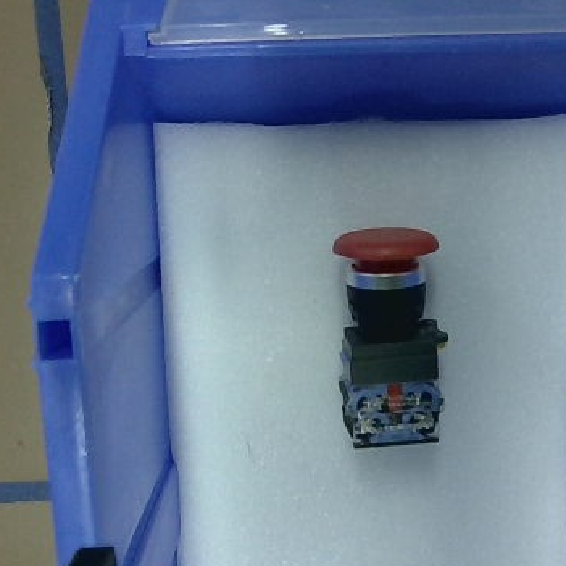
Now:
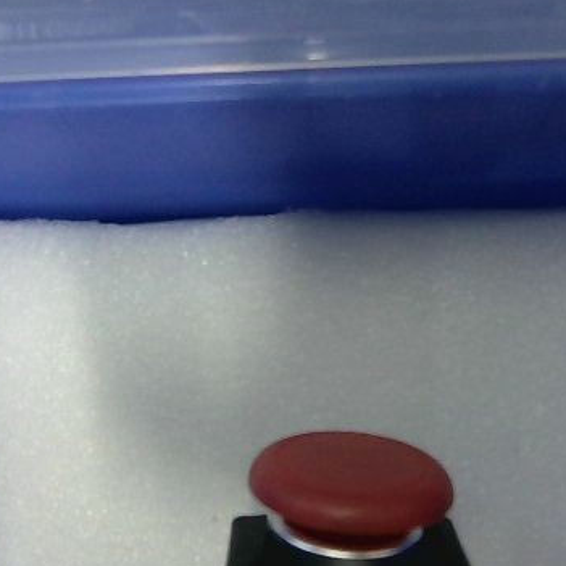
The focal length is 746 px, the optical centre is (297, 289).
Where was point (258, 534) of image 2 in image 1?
on the gripper
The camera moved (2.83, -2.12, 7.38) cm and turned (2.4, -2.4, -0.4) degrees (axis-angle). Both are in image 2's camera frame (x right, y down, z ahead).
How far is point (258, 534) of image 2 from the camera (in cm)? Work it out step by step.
Match in image 1: it moves with the camera, so can't triangulate
Depth ≈ 14.5 cm
